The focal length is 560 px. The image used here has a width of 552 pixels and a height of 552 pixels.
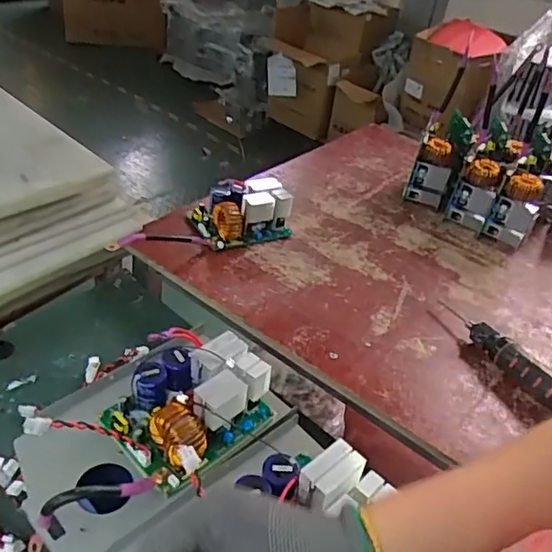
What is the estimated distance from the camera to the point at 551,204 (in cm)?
109.7

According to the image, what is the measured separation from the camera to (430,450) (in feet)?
2.141

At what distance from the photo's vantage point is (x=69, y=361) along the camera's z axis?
76.3 centimetres

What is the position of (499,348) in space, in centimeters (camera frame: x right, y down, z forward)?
(30.0, 9.8, 75.6)

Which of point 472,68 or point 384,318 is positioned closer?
point 384,318

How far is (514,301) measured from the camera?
89.8cm

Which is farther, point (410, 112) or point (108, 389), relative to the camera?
point (410, 112)

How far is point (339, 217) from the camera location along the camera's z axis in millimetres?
1032

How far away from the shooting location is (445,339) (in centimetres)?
80.3

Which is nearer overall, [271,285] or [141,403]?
[141,403]

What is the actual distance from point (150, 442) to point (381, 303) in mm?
422

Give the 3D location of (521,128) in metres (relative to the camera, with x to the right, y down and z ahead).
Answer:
(0.926, -0.559, 2.125)

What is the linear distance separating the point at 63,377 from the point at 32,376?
3.7 cm

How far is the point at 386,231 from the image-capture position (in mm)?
1018

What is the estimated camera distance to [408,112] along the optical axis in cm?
266.2

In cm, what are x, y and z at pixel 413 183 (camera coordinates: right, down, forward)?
(26.9, -18.2, 110.0)

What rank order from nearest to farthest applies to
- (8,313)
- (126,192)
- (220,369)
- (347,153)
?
(220,369) < (8,313) < (347,153) < (126,192)

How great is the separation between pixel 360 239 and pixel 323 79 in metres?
1.949

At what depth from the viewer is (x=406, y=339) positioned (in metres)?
0.788

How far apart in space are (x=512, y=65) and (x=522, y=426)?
6.369 ft

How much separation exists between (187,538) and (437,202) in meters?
0.935

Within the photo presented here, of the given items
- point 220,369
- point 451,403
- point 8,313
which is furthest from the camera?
point 8,313

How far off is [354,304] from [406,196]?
14.76 inches
